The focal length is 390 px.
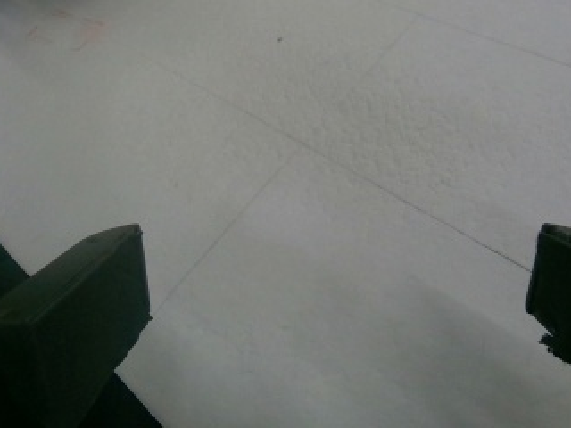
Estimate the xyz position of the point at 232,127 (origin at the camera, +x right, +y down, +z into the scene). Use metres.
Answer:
(-0.023, -0.039, 0.176)

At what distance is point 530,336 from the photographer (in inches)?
4.66

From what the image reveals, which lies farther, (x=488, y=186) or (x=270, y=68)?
(x=270, y=68)

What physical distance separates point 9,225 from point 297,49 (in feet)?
0.506

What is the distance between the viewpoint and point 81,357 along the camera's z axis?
0.066 meters

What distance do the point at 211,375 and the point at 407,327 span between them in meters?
0.067

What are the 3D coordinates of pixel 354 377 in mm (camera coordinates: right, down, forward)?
(22, 52, 122)

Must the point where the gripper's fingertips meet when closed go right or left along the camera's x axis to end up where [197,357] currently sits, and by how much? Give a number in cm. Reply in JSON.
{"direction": "left", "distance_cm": 4.3}

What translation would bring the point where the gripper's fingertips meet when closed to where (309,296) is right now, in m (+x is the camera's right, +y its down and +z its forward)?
(-0.005, 0.023, 0.024)

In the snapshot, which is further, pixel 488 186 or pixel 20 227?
pixel 20 227

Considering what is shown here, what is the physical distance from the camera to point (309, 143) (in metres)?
0.165

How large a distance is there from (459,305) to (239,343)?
7.5 centimetres

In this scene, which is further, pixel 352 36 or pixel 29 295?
pixel 352 36

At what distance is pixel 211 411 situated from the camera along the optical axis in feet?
0.413

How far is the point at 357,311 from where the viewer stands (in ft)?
0.431

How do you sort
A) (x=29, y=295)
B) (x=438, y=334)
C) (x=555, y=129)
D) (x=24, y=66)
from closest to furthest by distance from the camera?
(x=29, y=295)
(x=438, y=334)
(x=555, y=129)
(x=24, y=66)

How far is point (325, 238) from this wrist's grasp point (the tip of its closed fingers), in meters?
0.033

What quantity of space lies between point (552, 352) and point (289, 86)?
14.5 centimetres

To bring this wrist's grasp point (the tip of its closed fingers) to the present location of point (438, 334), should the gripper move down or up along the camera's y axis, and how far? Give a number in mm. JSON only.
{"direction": "down", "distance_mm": 33}

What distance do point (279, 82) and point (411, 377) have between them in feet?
0.448

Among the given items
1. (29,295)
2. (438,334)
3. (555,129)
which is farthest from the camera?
(555,129)

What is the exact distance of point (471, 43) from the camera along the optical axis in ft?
0.573

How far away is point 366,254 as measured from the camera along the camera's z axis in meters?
0.139

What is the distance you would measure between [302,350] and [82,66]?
18.9 cm

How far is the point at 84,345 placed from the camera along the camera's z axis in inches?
2.63

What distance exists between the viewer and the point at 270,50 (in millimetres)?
194

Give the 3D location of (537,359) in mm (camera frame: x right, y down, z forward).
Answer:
(78, 45, 115)
